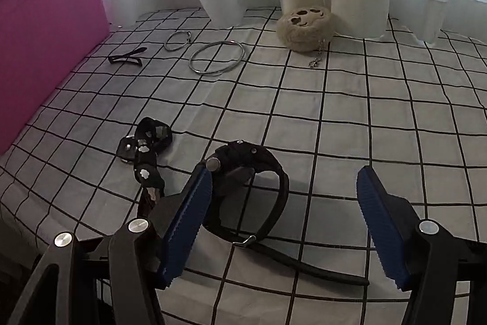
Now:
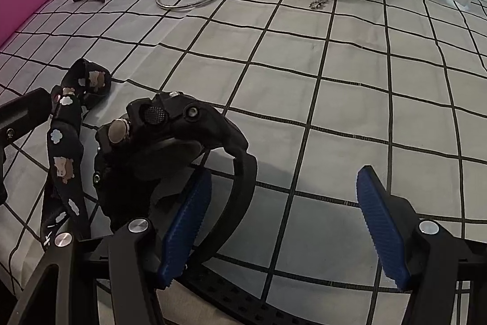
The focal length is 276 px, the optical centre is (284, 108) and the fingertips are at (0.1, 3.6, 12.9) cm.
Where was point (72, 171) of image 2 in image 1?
[159, 196]
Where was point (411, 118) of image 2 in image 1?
[385, 141]
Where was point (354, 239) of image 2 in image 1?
[352, 219]
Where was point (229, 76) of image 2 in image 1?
[259, 125]
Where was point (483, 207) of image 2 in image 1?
[442, 195]
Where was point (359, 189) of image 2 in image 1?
[358, 187]
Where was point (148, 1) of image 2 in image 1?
[182, 66]
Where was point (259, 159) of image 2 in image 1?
[289, 176]
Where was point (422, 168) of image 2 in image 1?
[394, 173]
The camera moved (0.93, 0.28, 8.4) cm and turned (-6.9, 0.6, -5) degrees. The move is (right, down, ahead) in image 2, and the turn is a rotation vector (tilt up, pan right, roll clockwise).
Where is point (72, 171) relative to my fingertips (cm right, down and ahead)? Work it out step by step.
In image 1: (159, 196)
Lens distortion: too large to triangulate
Estimated depth ≈ 10.9 cm
Right of the camera ≈ -11.0 cm
Down from the camera ≈ 3.3 cm
From the fingertips = (right, down, depth) − fingertips = (-11.0, 3.3, 10.9) − (0.1, 3.6, 12.9) = (-11.1, -0.3, -2.0) cm
Would closing now pinch that exact spot? no
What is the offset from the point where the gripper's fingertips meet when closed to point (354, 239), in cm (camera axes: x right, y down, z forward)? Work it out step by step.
In image 1: (352, 219)
Lens distortion: significant, but it mostly cancels in the depth
With the camera's turn undone = (352, 219) rotated by (6.9, -0.6, 5) degrees = (338, 187)
Disparity in y = 187 − 239 = -52 px
Pixels from centre = 187 − 108 = 79 px
Depth = (focal length × move down − pixels from centre × move ahead) / disparity = (276 × 0.28 − 79 × 8.4) / (-52) = (77.28 − 663.6) / (-52) = -586.32 / (-52) = 11.3 cm
Right of the camera ≈ 3.2 cm
Down from the camera ≈ 6.0 cm
From the fingertips = (right, down, depth) − fingertips = (3.2, 6.0, 11.3) − (0.1, 3.6, 12.9) = (3.1, 2.4, -1.6) cm
Would closing now pinch that exact spot? no
